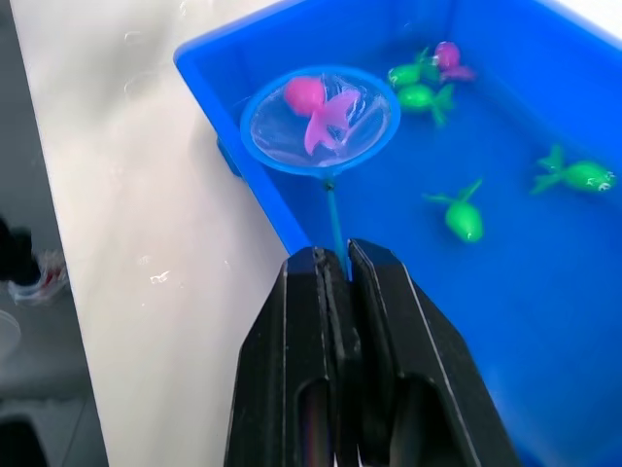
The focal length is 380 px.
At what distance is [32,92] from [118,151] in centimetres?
16.0

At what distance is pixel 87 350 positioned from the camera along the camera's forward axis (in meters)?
0.227

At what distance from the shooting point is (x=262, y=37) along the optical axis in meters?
0.251

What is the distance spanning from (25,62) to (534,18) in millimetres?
496

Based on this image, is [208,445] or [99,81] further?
[99,81]

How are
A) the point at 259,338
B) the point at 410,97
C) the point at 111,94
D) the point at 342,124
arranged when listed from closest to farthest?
the point at 259,338
the point at 342,124
the point at 410,97
the point at 111,94

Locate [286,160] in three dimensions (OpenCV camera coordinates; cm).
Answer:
(-1.1, -3.2, 17.2)

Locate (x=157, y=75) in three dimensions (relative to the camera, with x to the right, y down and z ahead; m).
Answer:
(-0.150, -0.150, 0.368)

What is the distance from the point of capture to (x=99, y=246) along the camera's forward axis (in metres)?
0.267

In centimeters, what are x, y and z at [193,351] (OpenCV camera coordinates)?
(-6.7, 7.0, 21.7)

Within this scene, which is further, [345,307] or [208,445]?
[208,445]

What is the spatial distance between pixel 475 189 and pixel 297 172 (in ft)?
0.383

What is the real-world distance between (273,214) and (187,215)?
0.111 m

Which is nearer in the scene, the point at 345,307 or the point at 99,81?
the point at 345,307

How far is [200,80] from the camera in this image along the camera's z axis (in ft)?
0.721

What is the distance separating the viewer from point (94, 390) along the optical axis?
213 mm

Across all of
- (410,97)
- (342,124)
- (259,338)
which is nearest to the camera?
(259,338)

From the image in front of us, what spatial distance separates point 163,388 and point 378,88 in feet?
0.639

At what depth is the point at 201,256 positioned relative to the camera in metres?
0.250

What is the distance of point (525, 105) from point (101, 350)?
303 mm

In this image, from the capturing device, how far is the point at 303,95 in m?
0.187

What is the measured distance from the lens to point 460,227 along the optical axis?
0.206m

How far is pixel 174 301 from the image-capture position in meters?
0.236
